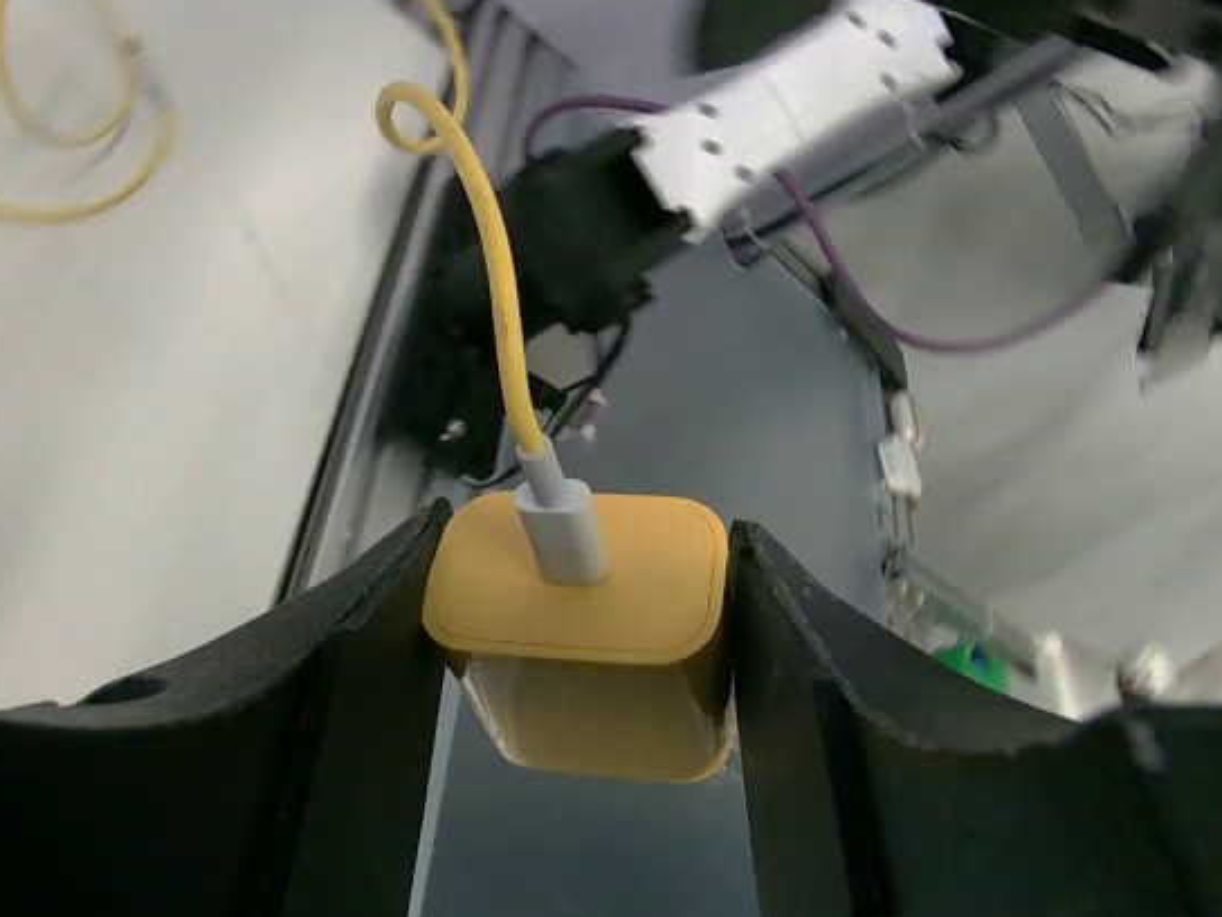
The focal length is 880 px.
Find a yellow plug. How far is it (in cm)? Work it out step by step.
Pixel: (600, 677)
Edge pixels: (429, 634), (719, 639)
Apparent size = √((719 - 429)² + (639 - 634)²) = 290 px
Actual size ≈ 3.9 cm
Depth = focal length · actual size / apparent size = 880 · 3.9 / 290 = 11.8 cm
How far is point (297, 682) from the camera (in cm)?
7.9
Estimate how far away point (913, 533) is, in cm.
84.8
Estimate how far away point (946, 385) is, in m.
1.164
